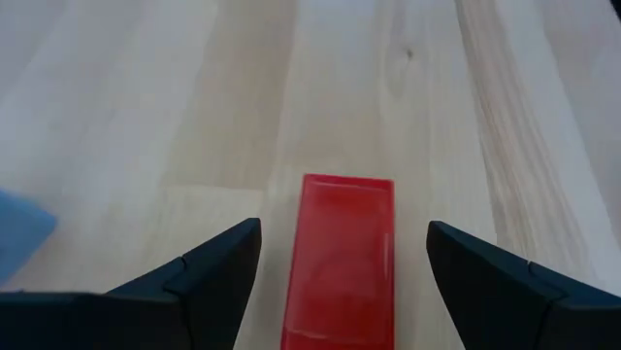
Which way in the image should the light blue block at x=26, y=224 be dragged so it ends up nearer the red block at x=340, y=315, right or left? -> right
If you pan a magnifier upward starting at the photo's bottom edge, which of the light blue block at x=26, y=224 or the red block at x=340, y=315 does it pass over first? -> the red block
Would the left-right distance between the light blue block at x=26, y=224 and the red block at x=340, y=315 start shrinking if the light blue block at x=26, y=224 rolled toward the left of the picture? -> no
